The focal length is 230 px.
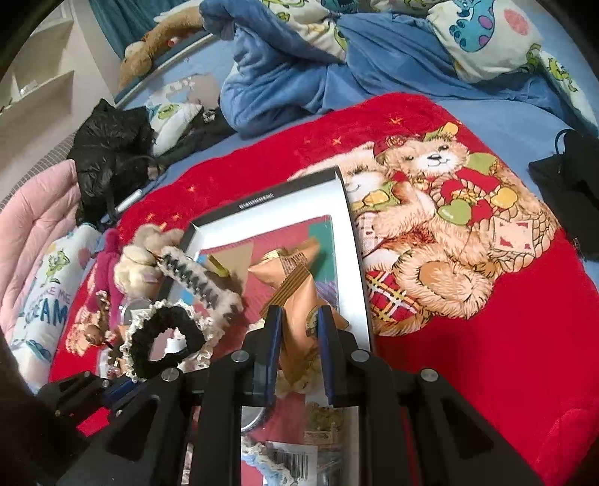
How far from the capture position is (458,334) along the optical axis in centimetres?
12.2

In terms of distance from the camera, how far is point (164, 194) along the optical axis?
20.21 inches

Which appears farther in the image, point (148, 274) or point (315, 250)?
point (148, 274)

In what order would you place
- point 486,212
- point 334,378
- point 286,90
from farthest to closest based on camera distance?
point 286,90 → point 486,212 → point 334,378

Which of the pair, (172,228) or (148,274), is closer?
(148,274)

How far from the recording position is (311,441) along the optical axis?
0.357 feet

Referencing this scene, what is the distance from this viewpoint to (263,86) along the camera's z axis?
509mm

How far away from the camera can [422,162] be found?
0.806ft

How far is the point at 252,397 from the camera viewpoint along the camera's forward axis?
64mm

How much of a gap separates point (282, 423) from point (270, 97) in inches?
26.40

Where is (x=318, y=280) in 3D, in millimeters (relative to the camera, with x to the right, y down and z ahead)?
(16, 22, 191)

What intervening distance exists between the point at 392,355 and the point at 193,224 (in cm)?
28.8

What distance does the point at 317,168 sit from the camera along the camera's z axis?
322 mm

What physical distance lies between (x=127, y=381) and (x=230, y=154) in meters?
0.513

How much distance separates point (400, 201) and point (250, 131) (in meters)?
0.511

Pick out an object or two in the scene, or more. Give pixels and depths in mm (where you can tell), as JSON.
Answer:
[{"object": "red teddy-bear blanket", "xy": [468, 355], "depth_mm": 110}, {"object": "black bag", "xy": [109, 157]}, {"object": "orange snack packet", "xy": [296, 299], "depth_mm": 118}]

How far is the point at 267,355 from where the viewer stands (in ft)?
0.263

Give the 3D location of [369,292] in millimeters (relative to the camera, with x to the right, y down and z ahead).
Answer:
(54, 29, 168)
